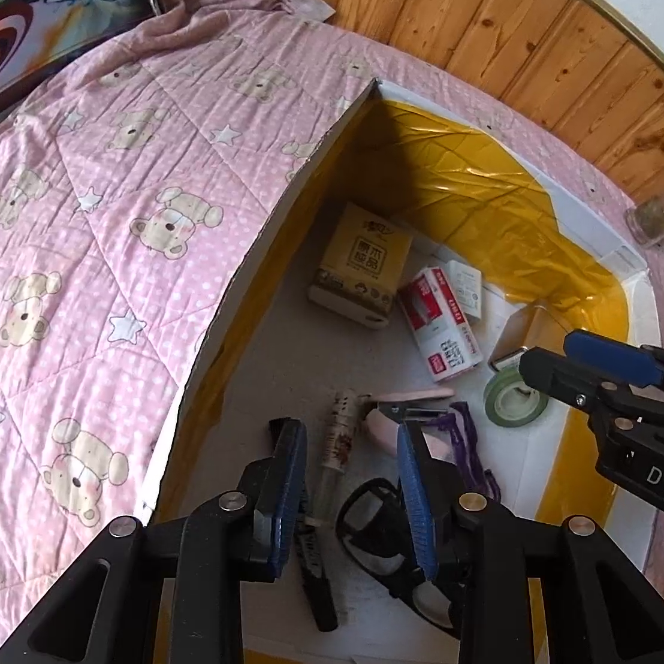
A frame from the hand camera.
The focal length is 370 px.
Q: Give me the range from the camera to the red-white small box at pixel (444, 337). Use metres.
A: 0.238
